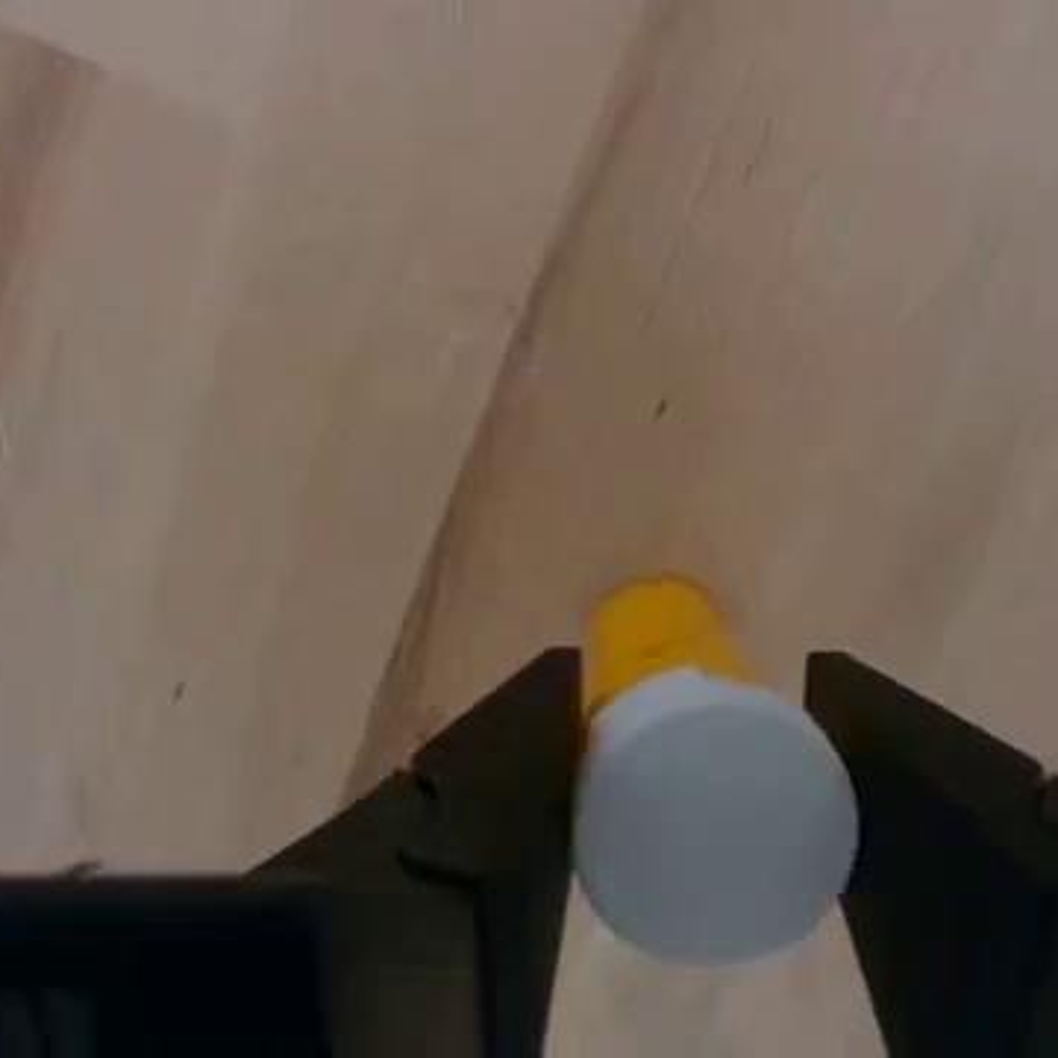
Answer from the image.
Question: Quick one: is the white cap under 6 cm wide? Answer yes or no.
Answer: Yes

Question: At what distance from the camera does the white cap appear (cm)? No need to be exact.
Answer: 8 cm

